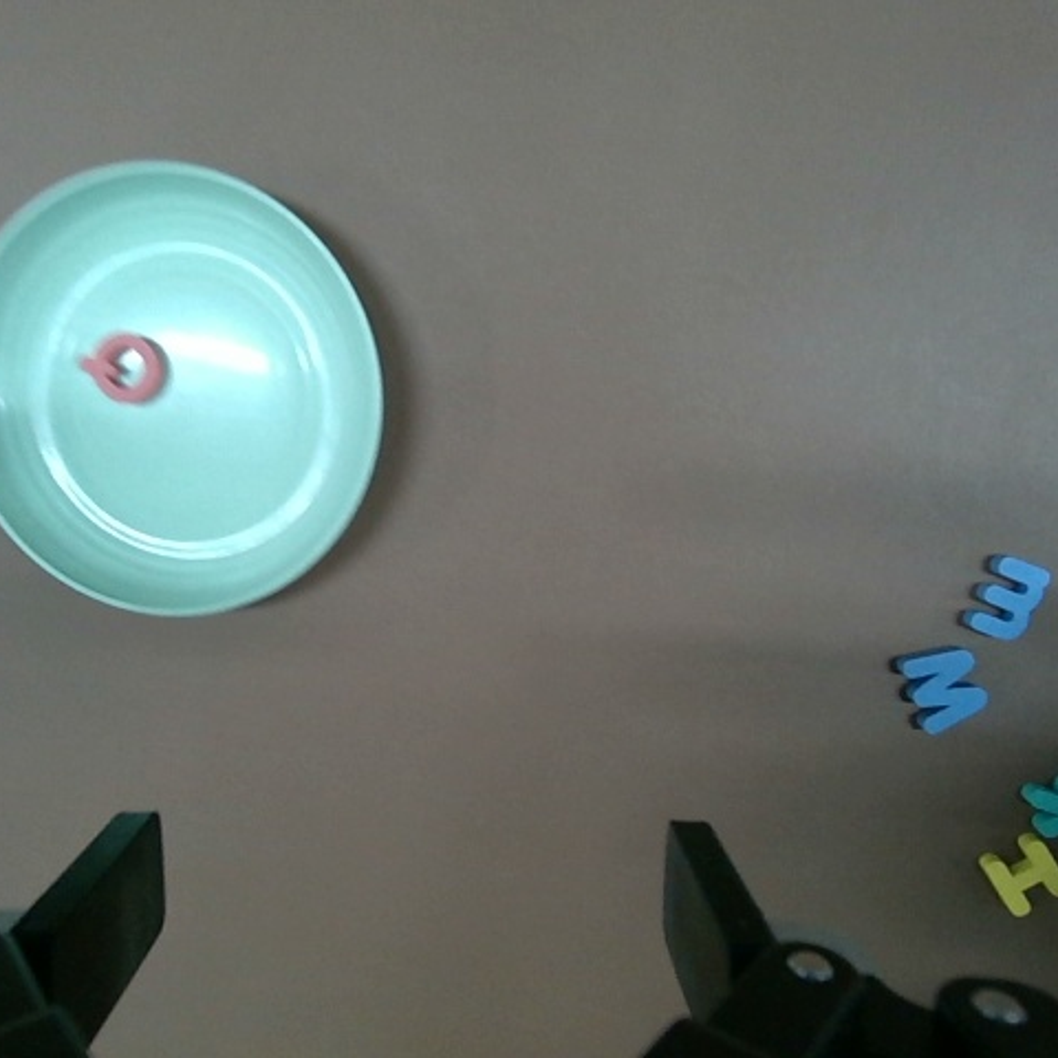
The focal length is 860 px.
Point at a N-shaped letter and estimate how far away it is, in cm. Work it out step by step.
Position in the image: (1039, 869)
Edges: (997, 891), (1052, 858)
Span in pixels = sqrt((1052 - 997)**2 + (891 - 858)**2) = 64 px
Real span ~ 3.0 cm
Depth = focal length * real span / span in pixels = 860 * 3.0 / 64 = 40.3 cm
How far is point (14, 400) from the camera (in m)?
0.400
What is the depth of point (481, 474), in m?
0.400
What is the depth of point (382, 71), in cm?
37.6
